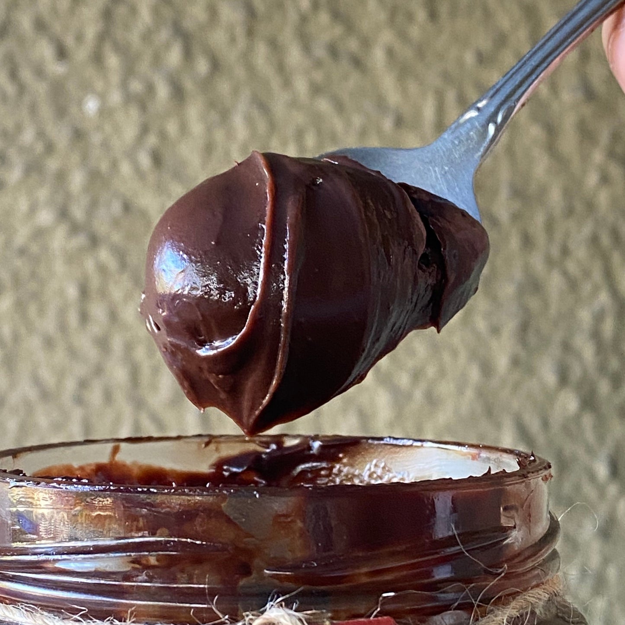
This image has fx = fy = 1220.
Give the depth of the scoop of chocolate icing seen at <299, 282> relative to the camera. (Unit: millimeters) 163 millimeters
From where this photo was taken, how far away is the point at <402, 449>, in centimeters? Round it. 20 centimeters
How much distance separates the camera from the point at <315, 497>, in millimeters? 145 millimeters
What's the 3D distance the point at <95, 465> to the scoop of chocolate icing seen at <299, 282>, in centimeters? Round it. 6 centimeters
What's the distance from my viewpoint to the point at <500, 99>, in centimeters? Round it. 20 centimeters
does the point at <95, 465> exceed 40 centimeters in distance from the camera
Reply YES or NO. NO
